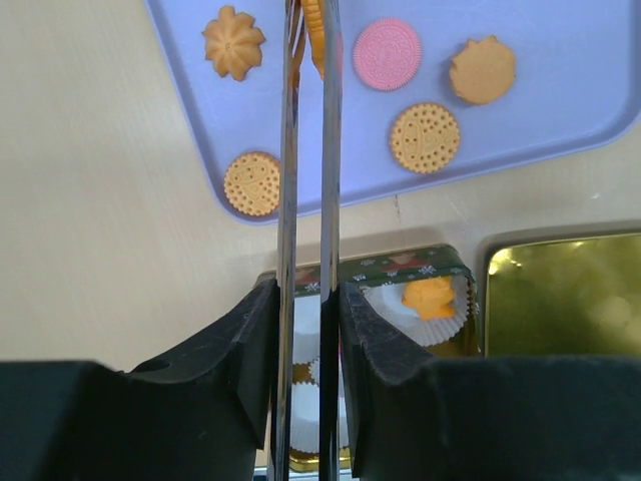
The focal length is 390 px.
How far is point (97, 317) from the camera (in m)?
0.365
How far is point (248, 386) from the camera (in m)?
0.088
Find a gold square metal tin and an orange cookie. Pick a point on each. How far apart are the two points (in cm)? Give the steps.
Gold square metal tin: pixel (564, 296), depth ≈ 31.4 cm
Orange cookie: pixel (252, 177), depth ≈ 29.1 cm
Offset across the image ≈ 26.4 cm
Depth offset = 31.4 − 29.1 = 2.3 cm
Distance = √(offset across the image² + depth offset²) = √(26.4² + 2.3²) = 26.5 cm
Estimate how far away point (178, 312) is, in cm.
35.4
